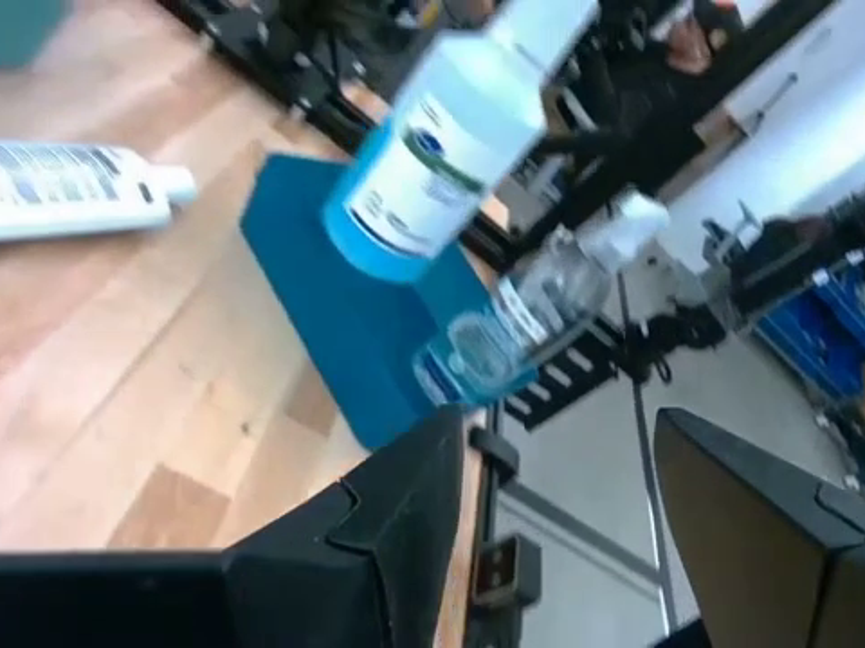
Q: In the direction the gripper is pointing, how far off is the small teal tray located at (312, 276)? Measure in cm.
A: 33.1
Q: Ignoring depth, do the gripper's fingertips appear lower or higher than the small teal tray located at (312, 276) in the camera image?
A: lower
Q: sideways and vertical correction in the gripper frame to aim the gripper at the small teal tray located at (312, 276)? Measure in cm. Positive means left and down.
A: 16.4, 5.7
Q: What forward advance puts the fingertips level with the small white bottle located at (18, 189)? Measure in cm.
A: 24.4
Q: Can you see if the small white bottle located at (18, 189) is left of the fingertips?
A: yes
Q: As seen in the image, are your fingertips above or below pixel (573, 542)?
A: above
